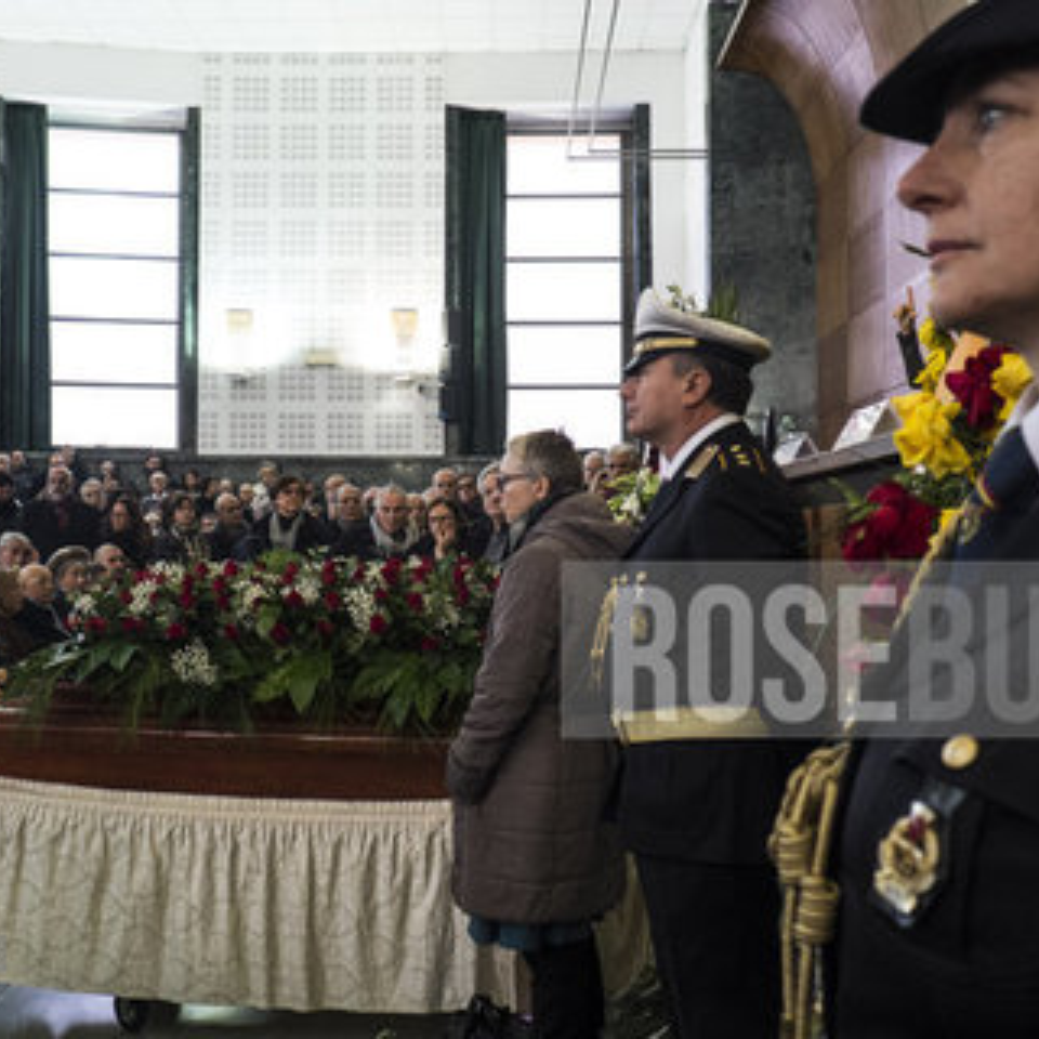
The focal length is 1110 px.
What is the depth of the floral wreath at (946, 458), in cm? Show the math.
Edge pixels: (970, 334), (898, 568)
True span ≈ 32.5 cm
Span in the image = sqrt((970 - 898)^2 + (568 - 334)^2) = 245 px
Depth = focal length * true span / span in the image = 1110 * 32.5 / 245 = 147.2 cm
